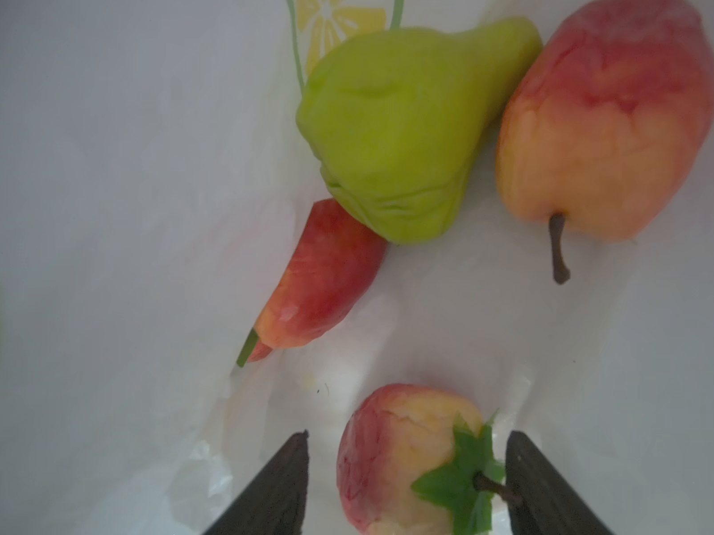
What is the true 3D distance from the spot at (653,500) to the spot at (447,117)? [centimetres]
Answer:
~13.7 cm
Please verify whether the lens is less than 5 cm from the spot at (584,33).
Answer:
nope
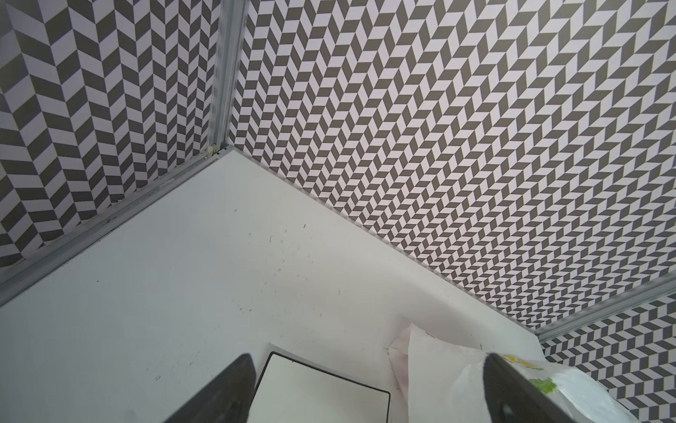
What is the true 3D distance from the spot at (332,187) to the spot at (131,148)? [centimetres]
Answer:
~39.4 cm
Please verify whether the lens is less than 100 cm from the spot at (332,187).
Answer:
yep
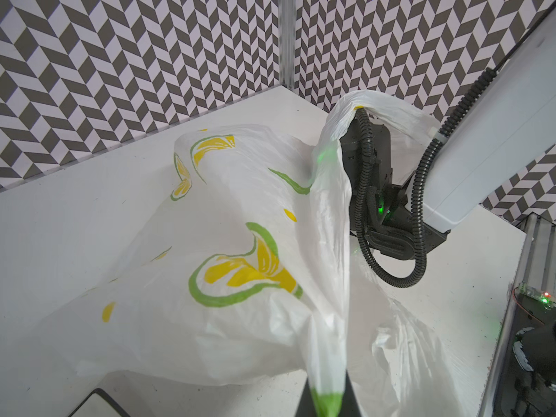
What is the true 3D distance from the spot at (365,83) to the spot at (516,241)? [centimetres]
Answer:
~46.7 cm
Please verify whether the lens is less than 20 cm from the spot at (516,241).
Answer:
nope
